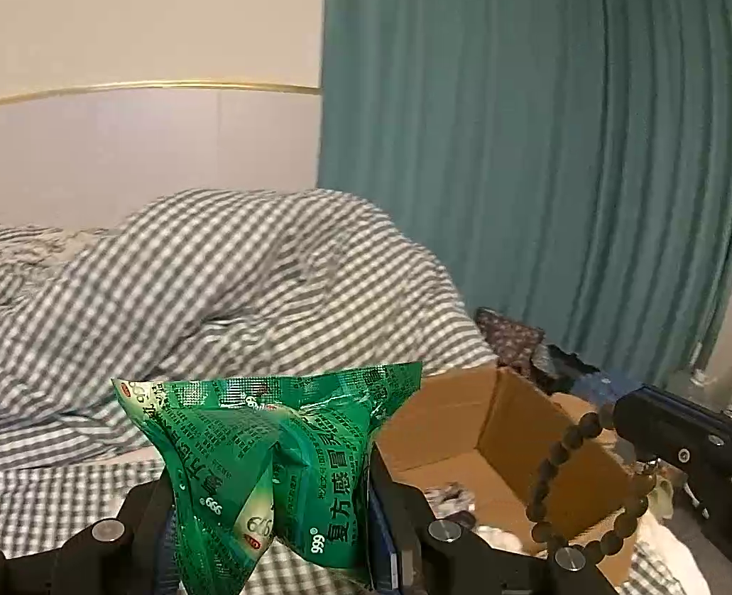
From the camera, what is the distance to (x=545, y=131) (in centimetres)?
190.2

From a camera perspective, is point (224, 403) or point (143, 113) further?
point (143, 113)

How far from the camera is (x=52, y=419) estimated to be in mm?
465

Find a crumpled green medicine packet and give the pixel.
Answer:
(269, 477)

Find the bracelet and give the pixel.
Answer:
(584, 490)

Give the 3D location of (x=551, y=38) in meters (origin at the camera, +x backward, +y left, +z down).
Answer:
(-1.736, -0.970, -1.256)

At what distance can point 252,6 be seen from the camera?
113.9 centimetres

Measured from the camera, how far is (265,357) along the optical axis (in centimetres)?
54.8

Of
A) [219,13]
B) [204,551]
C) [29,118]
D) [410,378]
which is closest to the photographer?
[204,551]

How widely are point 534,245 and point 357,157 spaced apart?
1.093 m

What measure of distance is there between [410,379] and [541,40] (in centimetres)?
220.9

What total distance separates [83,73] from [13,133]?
0.282 meters

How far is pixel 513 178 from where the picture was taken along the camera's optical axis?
192.5 cm

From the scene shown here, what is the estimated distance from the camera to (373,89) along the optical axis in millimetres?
1469

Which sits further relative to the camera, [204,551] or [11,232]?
[11,232]

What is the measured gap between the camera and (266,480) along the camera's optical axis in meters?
0.085

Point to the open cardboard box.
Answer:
[495, 456]

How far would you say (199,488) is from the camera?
0.082 meters

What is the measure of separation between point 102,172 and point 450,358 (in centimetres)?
111.4

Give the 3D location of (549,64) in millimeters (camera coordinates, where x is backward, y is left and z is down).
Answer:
(-1781, -945, -1124)
